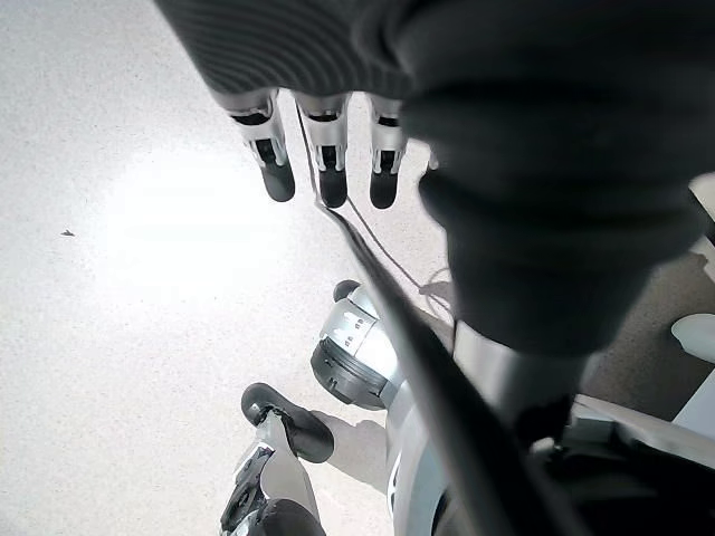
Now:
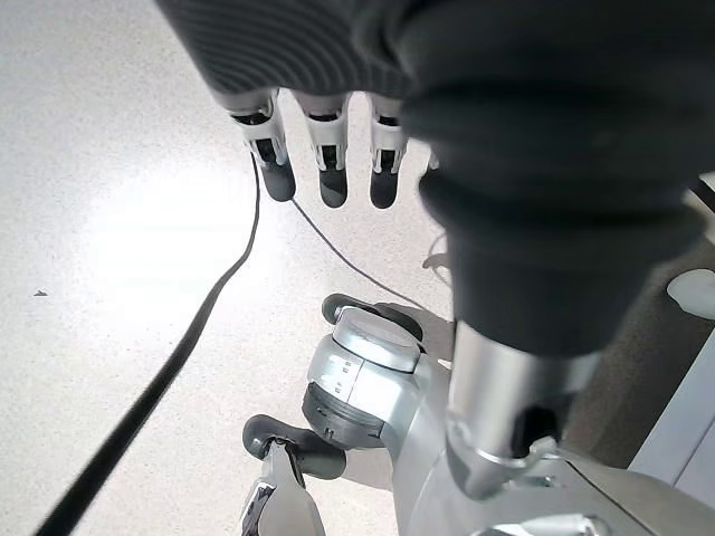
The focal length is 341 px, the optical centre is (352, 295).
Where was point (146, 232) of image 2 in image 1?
[179, 192]
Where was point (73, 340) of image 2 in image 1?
[90, 283]
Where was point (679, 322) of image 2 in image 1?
[680, 360]
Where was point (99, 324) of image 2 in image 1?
[119, 272]
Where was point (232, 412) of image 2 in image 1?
[232, 379]
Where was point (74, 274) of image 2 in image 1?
[103, 220]
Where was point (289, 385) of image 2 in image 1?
[291, 362]
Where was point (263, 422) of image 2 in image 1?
[263, 390]
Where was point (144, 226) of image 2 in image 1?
[178, 185]
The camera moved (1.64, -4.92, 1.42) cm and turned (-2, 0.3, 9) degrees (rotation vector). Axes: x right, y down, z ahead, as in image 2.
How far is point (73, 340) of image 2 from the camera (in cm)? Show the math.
Match in image 1: (90, 283)
Lens distortion: small
With the camera's turn undone = (90, 283) rotated by (2, -0.3, -9) degrees = (88, 313)
Parallax in y = 313 - 340 = -27 px
Pixels from centre = 313 - 295 = 18 px
Depth = (focal length * move down - pixels from centre * move ahead) / parallax = (341 * (-4.92) - 18 * 1.42) / (-27) = (-1677.72 - 25.56) / (-27) = -1703.28 / (-27) = 63.1 cm
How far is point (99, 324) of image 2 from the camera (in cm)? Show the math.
Match in image 1: (119, 272)
Lens distortion: small
With the camera's turn undone = (119, 272) rotated by (2, -0.3, -9) degrees = (114, 297)
Parallax in y = 297 - 324 = -27 px
Pixels from centre = 297 - 295 = 2 px
Depth = (focal length * move down - pixels from centre * move ahead) / parallax = (341 * (-4.92) - 2 * 1.42) / (-27) = (-1677.72 - 2.84) / (-27) = -1680.56 / (-27) = 62.2 cm
